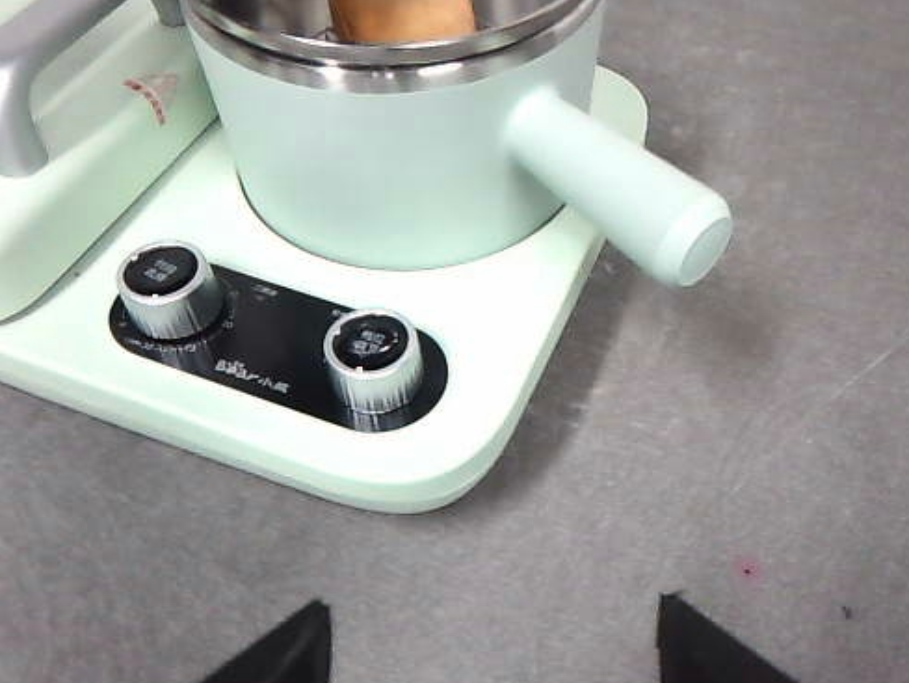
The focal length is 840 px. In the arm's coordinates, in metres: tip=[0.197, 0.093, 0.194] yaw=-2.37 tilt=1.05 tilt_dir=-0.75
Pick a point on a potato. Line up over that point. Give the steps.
Potato: pixel (402, 10)
Where the gripper would land: below the picture
Gap right in the picture ≈ -0.035 m
Gap up in the picture ≈ 0.248 m
Picture right, in the arm's axes = (cos(yaw), sin(yaw)) = (cos(-2.37), sin(-2.37)) = (-0.717, -0.697)
Picture up, in the arm's axes = (-sin(yaw), cos(yaw)) = (0.697, -0.717)
Move = gap right × picture right + gap up × picture up = -0.035 × (-0.717, -0.697) + 0.248 × (0.697, -0.717) = (0.198, -0.153) m
Goal = tip + move = (0.197, 0.093) + (0.198, -0.153) = (0.395, -0.060) m
Distance to move = √(0.198² + (-0.153)²) = 0.250 m
Lined up already (within 0.02 m)? 0.250 ≥ 0.02, so no
